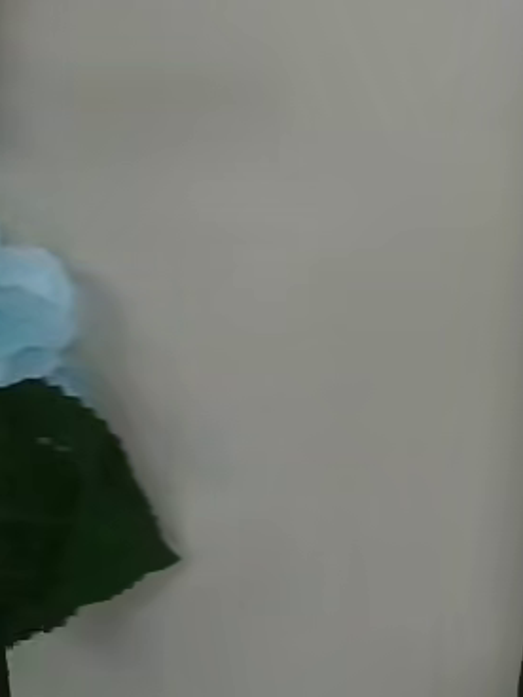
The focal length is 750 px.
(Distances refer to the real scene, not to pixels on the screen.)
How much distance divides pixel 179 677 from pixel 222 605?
0.107 ft

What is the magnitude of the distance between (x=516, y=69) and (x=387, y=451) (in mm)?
127

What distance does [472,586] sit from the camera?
24.7 cm

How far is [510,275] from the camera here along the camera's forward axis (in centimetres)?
23.0

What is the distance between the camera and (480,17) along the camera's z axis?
220mm

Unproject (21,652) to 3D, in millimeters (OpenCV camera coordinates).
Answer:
(-90, 114, 293)

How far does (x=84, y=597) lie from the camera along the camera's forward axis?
255 mm

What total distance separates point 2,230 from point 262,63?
0.11 meters

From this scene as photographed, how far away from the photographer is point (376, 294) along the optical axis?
24.1 cm

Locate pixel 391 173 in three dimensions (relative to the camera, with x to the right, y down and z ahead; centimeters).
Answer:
(4.1, -5.6, 23.4)

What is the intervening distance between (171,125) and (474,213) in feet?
0.34

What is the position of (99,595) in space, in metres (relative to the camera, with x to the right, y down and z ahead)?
(-0.054, 0.081, 0.258)

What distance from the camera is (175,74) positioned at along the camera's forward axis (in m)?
0.25

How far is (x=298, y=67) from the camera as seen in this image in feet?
0.78

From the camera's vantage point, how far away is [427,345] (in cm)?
23.9

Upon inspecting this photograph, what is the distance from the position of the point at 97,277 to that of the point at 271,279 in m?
0.06

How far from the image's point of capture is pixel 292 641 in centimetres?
26.5
